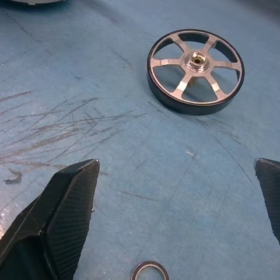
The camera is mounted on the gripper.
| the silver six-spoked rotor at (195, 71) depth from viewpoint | 0.189 m |
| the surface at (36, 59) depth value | 0.190 m |
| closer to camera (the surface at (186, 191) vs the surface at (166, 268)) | the surface at (166, 268) |
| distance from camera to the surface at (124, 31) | 0.246 m |
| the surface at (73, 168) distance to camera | 0.087 m |
